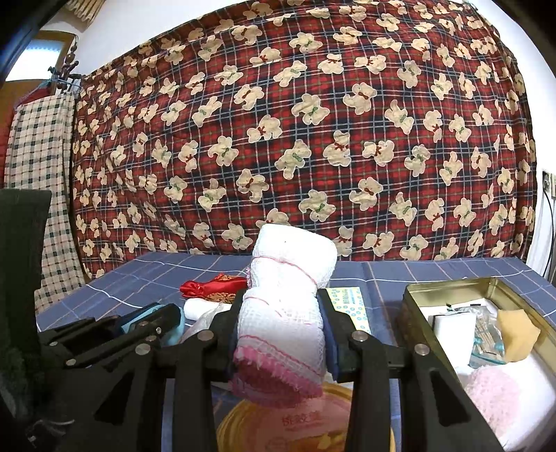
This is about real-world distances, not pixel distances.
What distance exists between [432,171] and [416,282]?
0.255 meters

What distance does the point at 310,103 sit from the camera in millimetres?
371

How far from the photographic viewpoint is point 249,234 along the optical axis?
495mm

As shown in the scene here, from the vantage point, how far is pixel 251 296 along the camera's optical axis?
10.2 centimetres

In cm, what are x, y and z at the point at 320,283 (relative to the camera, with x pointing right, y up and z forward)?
(2.2, -2.4, 11.5)

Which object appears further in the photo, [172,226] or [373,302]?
[172,226]

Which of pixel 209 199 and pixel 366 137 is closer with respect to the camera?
pixel 366 137

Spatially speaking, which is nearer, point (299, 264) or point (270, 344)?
point (270, 344)

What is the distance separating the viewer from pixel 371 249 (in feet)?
1.527

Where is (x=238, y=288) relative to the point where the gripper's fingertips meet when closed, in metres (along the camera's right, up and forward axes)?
(-0.056, -0.028, 0.142)

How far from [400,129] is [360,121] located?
92 millimetres

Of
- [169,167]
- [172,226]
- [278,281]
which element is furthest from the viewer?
[172,226]

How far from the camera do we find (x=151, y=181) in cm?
49.2

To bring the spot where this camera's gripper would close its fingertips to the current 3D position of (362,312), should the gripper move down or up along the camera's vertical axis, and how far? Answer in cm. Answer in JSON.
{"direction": "down", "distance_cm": 3.9}

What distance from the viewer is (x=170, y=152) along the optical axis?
45.9 centimetres

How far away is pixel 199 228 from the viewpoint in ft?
1.693

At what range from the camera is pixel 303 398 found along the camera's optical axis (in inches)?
3.03

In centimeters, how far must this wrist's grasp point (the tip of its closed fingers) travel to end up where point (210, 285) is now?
17.8

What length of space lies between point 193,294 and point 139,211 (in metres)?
0.455

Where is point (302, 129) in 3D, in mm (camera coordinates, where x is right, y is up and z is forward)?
(44, 223, 392)

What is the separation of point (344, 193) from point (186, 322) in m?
0.379

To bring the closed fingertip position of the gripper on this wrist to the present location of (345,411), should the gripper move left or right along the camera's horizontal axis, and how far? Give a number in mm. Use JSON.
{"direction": "right", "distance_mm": 40}

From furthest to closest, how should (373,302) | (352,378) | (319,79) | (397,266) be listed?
(397,266) → (319,79) → (373,302) → (352,378)

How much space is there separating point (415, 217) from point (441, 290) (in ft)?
0.762

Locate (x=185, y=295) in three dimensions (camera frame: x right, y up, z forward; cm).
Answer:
(-14.3, -8.4, 29.1)

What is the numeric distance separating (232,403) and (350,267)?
35.7 cm

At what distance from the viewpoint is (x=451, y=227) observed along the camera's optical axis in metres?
0.402
